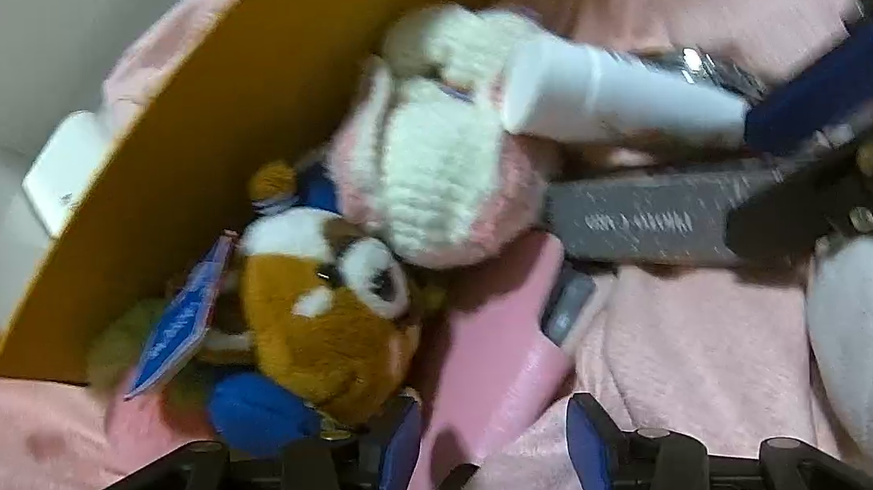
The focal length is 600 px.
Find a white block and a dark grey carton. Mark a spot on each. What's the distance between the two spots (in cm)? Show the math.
White block: pixel (63, 166), depth ≈ 26.4 cm
Dark grey carton: pixel (646, 222), depth ≈ 15.6 cm
Offset across the image ≈ 28.4 cm
Depth offset = 26.4 - 15.6 = 10.8 cm
Straight-line distance = √(offset across the image² + depth offset²) = √(28.4² + 10.8²) = 30.4 cm
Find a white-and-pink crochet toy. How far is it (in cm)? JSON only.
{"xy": [438, 166], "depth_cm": 16.5}
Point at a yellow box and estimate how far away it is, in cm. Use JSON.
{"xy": [303, 77], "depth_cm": 19.4}
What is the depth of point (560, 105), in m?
0.15
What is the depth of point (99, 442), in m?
0.21
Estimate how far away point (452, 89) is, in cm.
19.6
